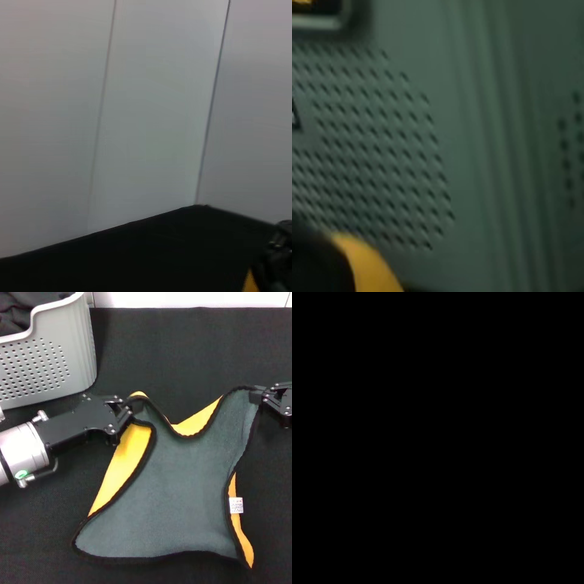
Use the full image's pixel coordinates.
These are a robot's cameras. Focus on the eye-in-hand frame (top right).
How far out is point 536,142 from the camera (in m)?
0.416

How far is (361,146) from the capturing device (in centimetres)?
47.5

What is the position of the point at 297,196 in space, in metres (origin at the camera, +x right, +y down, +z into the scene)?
(-0.080, 0.029, 0.548)

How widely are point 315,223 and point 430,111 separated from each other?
0.149m

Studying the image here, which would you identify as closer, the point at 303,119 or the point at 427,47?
the point at 427,47

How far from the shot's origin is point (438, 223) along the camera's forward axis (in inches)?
17.93

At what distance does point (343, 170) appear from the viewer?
49.6 centimetres

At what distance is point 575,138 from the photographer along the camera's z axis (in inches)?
16.85

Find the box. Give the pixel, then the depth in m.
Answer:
(497, 137), 0.415 m

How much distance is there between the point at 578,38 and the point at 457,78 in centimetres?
5.9

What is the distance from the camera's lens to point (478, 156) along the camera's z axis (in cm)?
42.2

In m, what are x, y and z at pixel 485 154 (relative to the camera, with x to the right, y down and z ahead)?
(0.022, 0.004, 0.420)

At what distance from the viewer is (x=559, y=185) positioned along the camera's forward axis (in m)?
0.427

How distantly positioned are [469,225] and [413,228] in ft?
0.132

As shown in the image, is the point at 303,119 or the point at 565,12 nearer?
the point at 565,12

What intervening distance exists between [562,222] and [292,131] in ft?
0.548

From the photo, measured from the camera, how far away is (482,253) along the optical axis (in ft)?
1.452
